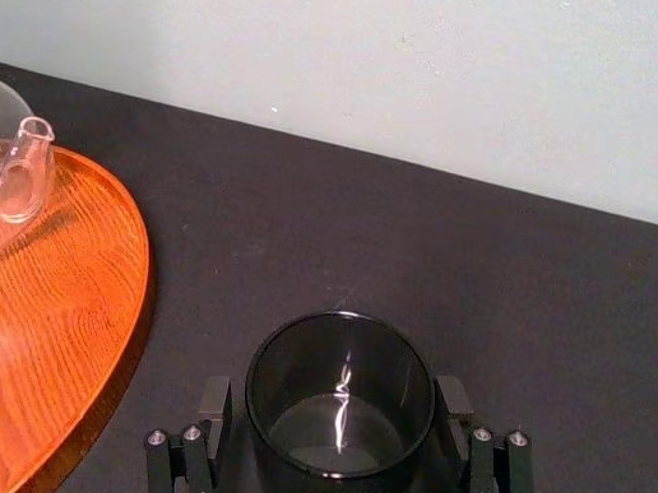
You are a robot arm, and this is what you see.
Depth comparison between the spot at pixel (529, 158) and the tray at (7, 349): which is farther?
The spot at pixel (529, 158)
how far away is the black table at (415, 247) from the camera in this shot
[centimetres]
Around 31.8 cm
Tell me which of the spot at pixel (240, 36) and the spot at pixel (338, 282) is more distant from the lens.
The spot at pixel (240, 36)
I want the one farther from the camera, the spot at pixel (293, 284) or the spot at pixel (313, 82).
The spot at pixel (313, 82)
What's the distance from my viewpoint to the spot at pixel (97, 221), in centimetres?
Around 32.1 cm
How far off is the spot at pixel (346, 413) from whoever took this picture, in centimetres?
Around 20.8 cm
